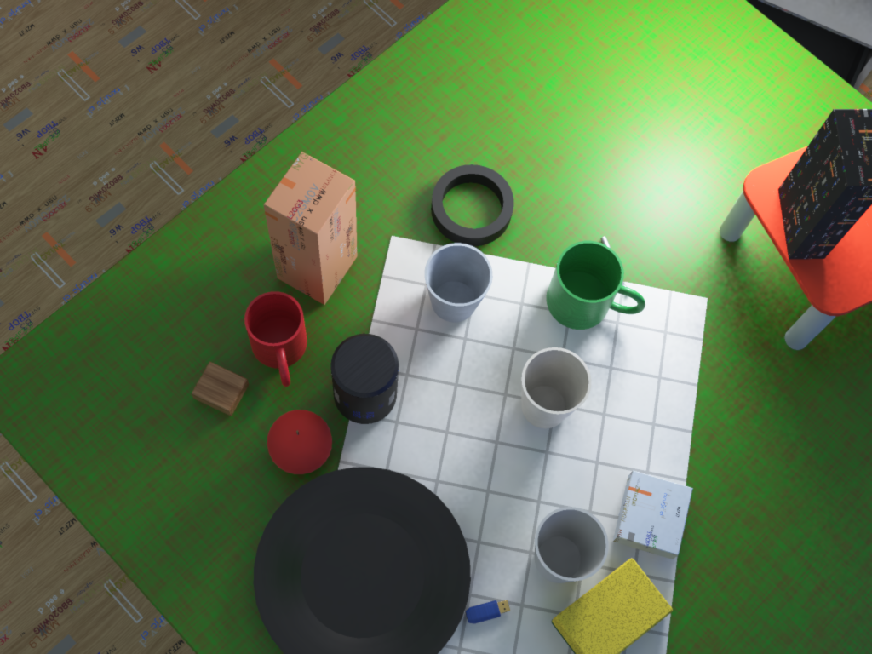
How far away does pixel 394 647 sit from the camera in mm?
1260

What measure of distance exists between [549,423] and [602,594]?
0.653ft

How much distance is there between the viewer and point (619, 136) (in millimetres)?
1517

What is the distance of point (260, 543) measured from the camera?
4.214ft

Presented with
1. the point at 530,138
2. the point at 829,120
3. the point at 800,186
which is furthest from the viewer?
the point at 530,138

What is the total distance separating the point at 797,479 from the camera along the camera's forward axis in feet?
4.47

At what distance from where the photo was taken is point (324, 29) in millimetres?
2376

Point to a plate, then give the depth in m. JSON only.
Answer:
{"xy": [362, 567], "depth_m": 1.295}

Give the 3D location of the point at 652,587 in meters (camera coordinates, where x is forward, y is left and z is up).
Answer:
(1.271, -0.236, -0.283)

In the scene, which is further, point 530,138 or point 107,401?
point 530,138

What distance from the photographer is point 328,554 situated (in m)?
1.30

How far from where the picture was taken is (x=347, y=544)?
1.30 meters

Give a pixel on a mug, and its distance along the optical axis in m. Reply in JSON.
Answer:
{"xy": [591, 282], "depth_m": 1.434}

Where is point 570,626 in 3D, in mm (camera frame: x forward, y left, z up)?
(1251, -145, -321)

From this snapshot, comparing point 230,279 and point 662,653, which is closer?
point 662,653

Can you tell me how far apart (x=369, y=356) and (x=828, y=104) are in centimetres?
73.5

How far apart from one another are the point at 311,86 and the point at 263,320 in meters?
1.05

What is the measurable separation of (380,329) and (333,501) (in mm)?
219

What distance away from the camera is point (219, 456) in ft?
4.39
